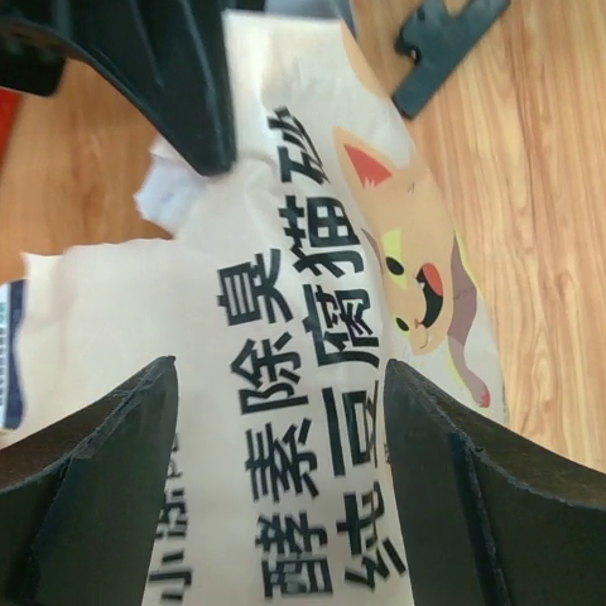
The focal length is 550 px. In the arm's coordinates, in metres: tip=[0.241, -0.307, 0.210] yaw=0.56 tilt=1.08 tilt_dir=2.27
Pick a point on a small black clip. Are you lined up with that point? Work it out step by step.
Small black clip: pixel (441, 34)
Where the gripper would land if it went straight down: (293, 375)
Error right in the picture ~ 0.057 m
Error up in the picture ~ 0.224 m
Picture right, in the arm's axes = (cos(yaw), sin(yaw)) = (cos(0.56), sin(0.56)) = (0.847, 0.531)
Picture up, in the arm's axes = (-sin(yaw), cos(yaw)) = (-0.531, 0.847)
Move = error right * picture right + error up * picture up = 0.057 * (0.847, 0.531) + 0.224 * (-0.531, 0.847) = (-0.071, 0.220) m
Goal = tip + move = (0.241, -0.307) + (-0.071, 0.220) = (0.170, -0.087) m
Distance to move = sqrt((-0.071)**2 + 0.220**2) = 0.231 m
Lined up (within 0.02 m)? 0.231 >= 0.02, so no
